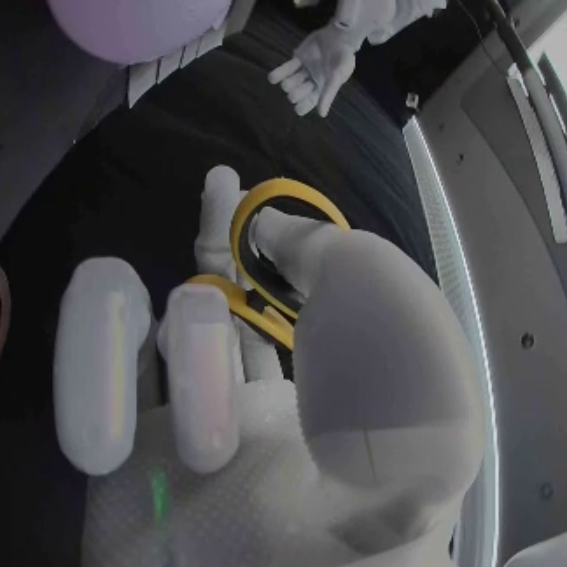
Given pixel <251, 140> and pixel <380, 121>, return the one farther from the camera.
[1] pixel <251, 140>
[2] pixel <380, 121>
-> 2
As seen in the photo, which lies farther from the camera: pixel <473, 305> or pixel <279, 4>?
[1] pixel <279, 4>
[2] pixel <473, 305>
-> 1
Find the distance between pixel <461, 139> and pixel <251, 140>.
[1] 48 cm
[2] 195 cm
[3] 24 cm
[4] 96 cm
-> 2
